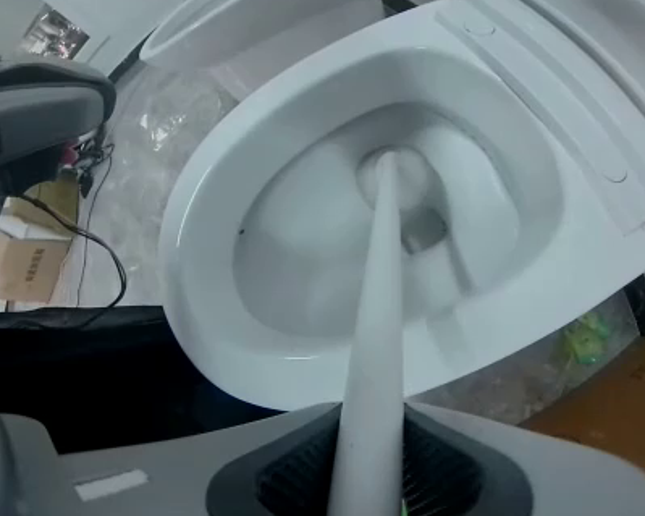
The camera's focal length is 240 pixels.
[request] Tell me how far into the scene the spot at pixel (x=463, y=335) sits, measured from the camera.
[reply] 146 mm
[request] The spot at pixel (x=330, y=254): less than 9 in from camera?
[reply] no
